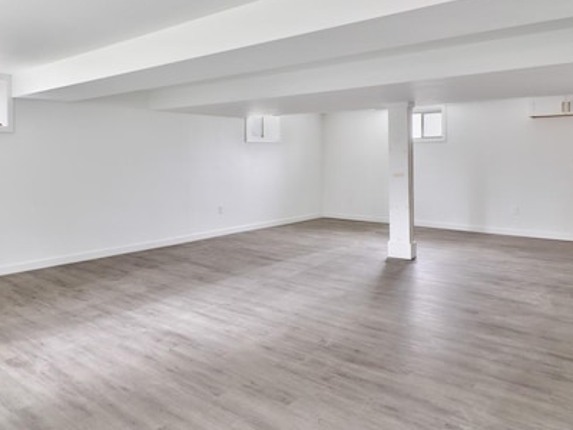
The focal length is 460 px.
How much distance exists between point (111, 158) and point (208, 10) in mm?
3784

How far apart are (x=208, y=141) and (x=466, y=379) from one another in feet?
19.3

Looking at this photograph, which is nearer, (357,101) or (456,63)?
(456,63)

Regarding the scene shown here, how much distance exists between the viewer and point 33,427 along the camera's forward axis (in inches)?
89.3

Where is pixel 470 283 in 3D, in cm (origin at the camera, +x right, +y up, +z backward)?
(196, -73, -533)

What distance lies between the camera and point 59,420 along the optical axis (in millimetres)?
2347

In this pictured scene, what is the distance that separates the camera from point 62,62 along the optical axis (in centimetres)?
444

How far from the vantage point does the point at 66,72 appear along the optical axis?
4.38 metres

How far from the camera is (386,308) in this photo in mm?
4389

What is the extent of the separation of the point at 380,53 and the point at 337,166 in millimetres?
6242

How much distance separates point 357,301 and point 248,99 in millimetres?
2694

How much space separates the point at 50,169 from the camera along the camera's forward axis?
558 centimetres

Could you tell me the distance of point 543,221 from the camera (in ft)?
26.8

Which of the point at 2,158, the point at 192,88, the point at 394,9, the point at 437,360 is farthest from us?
the point at 192,88

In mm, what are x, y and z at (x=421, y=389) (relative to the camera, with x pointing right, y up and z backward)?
(783, -1028, -2889)

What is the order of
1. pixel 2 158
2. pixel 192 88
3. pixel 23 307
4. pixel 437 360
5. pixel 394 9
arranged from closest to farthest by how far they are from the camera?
pixel 394 9 → pixel 437 360 → pixel 23 307 → pixel 2 158 → pixel 192 88

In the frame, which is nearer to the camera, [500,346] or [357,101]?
[500,346]

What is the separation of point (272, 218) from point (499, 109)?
14.5 ft

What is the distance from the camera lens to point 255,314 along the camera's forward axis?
414 centimetres

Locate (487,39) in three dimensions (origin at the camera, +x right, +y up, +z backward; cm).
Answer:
(157, 140, -391)

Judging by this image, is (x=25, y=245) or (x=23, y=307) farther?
(x=25, y=245)

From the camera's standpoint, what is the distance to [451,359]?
131 inches

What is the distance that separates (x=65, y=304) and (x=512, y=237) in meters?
7.11
